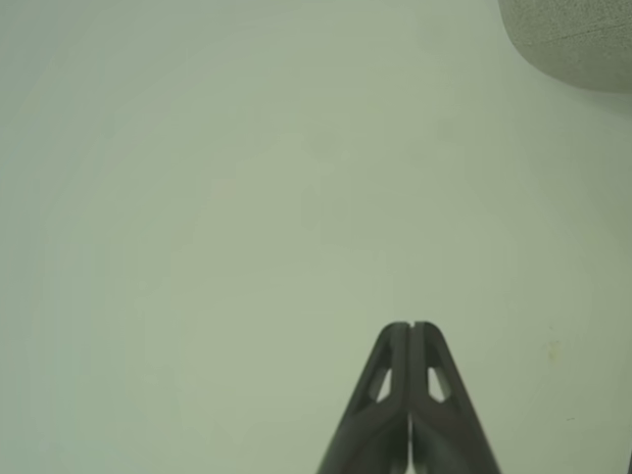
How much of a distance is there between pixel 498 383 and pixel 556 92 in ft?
1.318

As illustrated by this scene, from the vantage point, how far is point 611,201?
59.7 cm

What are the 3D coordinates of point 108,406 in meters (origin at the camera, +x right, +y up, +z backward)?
(-0.277, -0.230, -0.720)

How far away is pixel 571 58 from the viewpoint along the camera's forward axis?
1.217 feet

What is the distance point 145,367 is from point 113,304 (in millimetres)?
93

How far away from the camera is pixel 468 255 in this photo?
63.3cm

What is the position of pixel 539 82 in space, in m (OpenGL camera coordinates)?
(0.254, 0.180, -0.567)

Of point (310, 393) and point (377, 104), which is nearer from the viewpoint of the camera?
point (377, 104)

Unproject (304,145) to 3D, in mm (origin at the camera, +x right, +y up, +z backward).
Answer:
(-9, 102, -609)

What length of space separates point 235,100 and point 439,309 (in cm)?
34.5

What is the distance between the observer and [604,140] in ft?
1.895

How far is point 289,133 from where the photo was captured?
1.988 feet

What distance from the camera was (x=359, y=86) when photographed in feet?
1.917

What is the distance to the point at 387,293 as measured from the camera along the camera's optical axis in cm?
65.5

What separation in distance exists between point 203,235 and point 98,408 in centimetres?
29.0

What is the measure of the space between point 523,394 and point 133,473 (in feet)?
1.933

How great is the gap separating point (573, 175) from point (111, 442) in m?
0.722

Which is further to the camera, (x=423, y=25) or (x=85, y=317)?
(x=85, y=317)

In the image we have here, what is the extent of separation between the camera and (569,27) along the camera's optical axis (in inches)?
13.21

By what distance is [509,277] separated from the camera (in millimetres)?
636

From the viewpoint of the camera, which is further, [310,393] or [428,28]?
[310,393]
